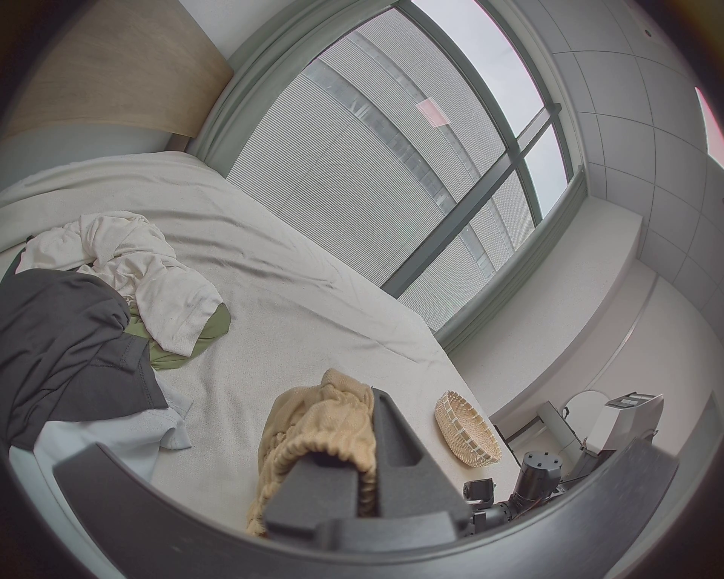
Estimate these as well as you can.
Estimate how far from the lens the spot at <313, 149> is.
94.2 centimetres.
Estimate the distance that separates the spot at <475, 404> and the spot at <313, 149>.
166.7 centimetres.
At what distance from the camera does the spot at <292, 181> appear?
100.1 centimetres.
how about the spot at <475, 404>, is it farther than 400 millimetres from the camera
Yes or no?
Yes.
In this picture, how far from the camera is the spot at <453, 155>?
114.5 centimetres.
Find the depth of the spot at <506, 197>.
131.6 centimetres.
